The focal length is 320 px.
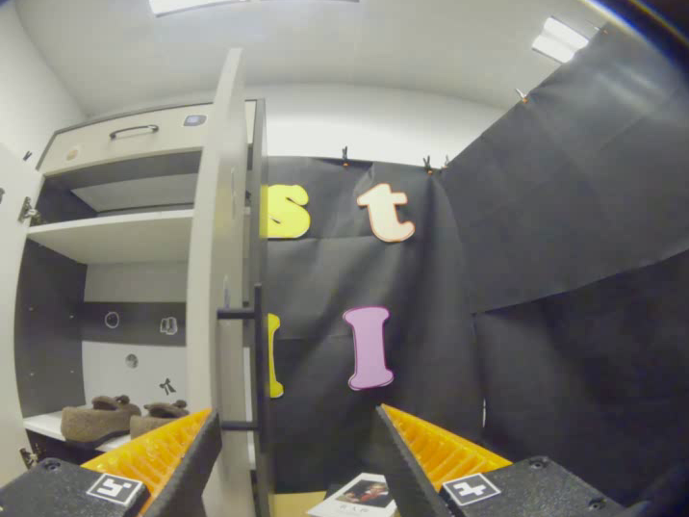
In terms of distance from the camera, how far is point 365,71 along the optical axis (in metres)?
1.67

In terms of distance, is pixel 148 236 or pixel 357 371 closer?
pixel 148 236

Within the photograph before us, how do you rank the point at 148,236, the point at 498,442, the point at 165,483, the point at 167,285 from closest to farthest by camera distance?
the point at 165,483 < the point at 148,236 < the point at 167,285 < the point at 498,442

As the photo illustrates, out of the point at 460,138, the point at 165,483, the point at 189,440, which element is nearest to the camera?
the point at 165,483

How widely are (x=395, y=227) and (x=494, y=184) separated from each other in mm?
415

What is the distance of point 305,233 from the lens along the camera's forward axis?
1044 millimetres

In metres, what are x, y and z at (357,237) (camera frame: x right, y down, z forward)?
(0.046, -0.083, 1.062)

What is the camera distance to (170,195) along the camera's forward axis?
0.64 meters

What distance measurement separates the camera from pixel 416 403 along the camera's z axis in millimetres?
900

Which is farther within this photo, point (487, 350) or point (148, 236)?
point (487, 350)

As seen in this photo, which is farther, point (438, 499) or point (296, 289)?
point (296, 289)

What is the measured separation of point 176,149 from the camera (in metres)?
0.48

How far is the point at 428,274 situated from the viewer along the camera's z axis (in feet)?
3.48

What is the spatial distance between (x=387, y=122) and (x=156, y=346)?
58.58 inches

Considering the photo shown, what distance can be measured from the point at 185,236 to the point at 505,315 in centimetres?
95.3

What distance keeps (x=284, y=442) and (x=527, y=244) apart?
3.369 feet

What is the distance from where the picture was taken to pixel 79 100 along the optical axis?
125.2cm

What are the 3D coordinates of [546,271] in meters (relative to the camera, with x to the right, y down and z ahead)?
(0.610, 0.023, 0.786)

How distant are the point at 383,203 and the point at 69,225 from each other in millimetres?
996

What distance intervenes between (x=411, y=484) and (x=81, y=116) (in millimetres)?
2599

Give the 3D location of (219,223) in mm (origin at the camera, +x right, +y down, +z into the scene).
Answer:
(-92, -31, 217)

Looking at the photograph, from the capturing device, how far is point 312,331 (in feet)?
2.98

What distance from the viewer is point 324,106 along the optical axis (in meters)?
1.44
